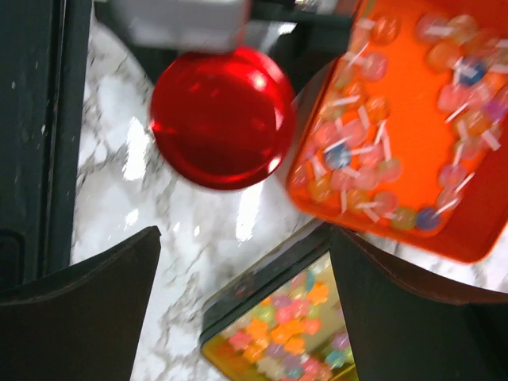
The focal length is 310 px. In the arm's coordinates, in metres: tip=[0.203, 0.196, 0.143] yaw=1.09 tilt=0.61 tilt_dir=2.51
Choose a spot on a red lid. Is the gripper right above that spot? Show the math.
Red lid: at (223, 111)
Going straight down, the gripper lands at: (233, 175)
Offset right in the image ≈ -0.008 m
Offset up in the image ≈ 0.057 m
Image right, in the arm's axes = (cos(yaw), sin(yaw)) = (cos(1.09), sin(1.09)) = (0.462, 0.887)
Image up, in the arm's axes = (-sin(yaw), cos(yaw)) = (-0.887, 0.462)
Move = offset right · image right + offset up · image up = -0.008 · (0.462, 0.887) + 0.057 · (-0.887, 0.462) = (-0.054, 0.019) m
New position = tip + move = (0.203, 0.196) + (-0.054, 0.019) = (0.149, 0.215) m
Distance to move = √((-0.054)² + 0.019²) = 0.057 m
Lined up (within 0.02 m)? 0.057 ≥ 0.02, so no
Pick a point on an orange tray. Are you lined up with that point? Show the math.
Orange tray: at (422, 140)
Going straight down, the gripper lands at: (233, 175)
Offset right in the image ≈ 0.169 m
Offset up in the image ≈ 0.028 m
Image right, in the arm's axes = (cos(yaw), sin(yaw)) = (cos(1.09), sin(1.09)) = (0.462, 0.887)
Image up, in the arm's axes = (-sin(yaw), cos(yaw)) = (-0.887, 0.462)
Move = offset right · image right + offset up · image up = 0.169 · (0.462, 0.887) + 0.028 · (-0.887, 0.462) = (0.053, 0.163) m
New position = tip + move = (0.203, 0.196) + (0.053, 0.163) = (0.256, 0.359) m
Distance to move = √(0.053² + 0.163²) = 0.171 m
Lined up (within 0.02 m)? 0.171 ≥ 0.02, so no
